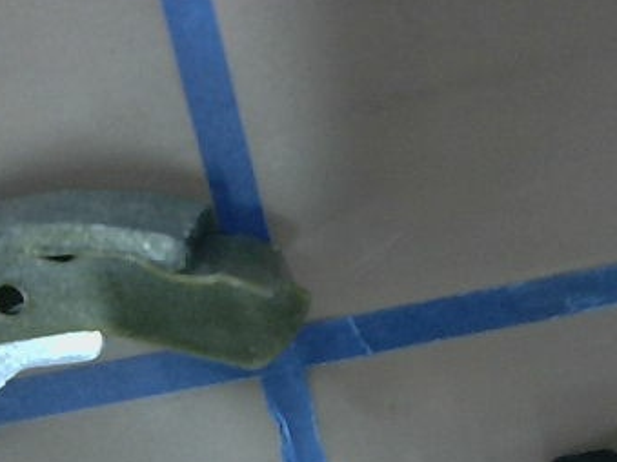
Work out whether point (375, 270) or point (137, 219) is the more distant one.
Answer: Point (375, 270)
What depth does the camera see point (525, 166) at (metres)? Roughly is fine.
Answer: 0.18 metres
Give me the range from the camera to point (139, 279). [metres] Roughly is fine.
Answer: 0.16 metres
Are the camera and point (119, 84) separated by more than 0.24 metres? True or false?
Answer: False
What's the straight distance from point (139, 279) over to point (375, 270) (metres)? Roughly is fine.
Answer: 0.05 metres
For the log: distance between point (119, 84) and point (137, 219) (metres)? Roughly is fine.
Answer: 0.03 metres
